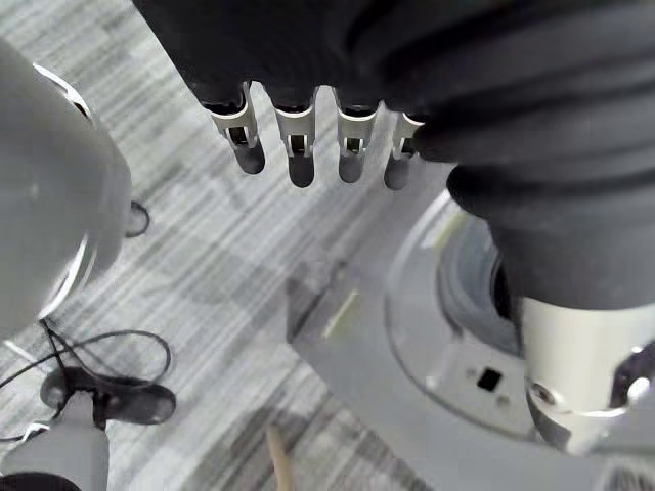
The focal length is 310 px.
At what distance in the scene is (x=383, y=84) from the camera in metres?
0.07

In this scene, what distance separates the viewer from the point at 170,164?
0.55m

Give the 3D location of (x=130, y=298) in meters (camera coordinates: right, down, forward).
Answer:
(-0.350, 0.078, 0.526)

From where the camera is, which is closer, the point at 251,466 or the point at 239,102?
the point at 239,102

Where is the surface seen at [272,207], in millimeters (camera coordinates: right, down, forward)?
(-124, -90, 611)

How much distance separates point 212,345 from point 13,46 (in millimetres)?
576

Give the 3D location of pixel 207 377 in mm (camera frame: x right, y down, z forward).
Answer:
(-234, 229, 560)

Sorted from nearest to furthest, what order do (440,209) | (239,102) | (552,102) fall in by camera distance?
(552,102)
(239,102)
(440,209)

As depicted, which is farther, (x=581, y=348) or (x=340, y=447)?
(x=340, y=447)

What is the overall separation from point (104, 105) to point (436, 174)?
0.57 m

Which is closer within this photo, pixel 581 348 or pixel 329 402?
pixel 581 348

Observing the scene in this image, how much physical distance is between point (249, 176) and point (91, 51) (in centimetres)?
31.4

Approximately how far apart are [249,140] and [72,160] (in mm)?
124

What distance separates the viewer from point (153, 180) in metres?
0.54

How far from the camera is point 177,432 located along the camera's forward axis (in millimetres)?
541

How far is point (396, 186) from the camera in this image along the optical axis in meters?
0.18

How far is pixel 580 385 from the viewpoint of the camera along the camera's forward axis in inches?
2.77

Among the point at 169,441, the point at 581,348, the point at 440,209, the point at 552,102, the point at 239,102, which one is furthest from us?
the point at 169,441

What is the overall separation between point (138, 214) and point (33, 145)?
0.41 m

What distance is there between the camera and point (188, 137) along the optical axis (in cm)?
55.8

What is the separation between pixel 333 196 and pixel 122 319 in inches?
17.62

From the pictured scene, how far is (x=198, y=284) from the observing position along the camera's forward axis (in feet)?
1.84

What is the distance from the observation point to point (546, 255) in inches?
2.26
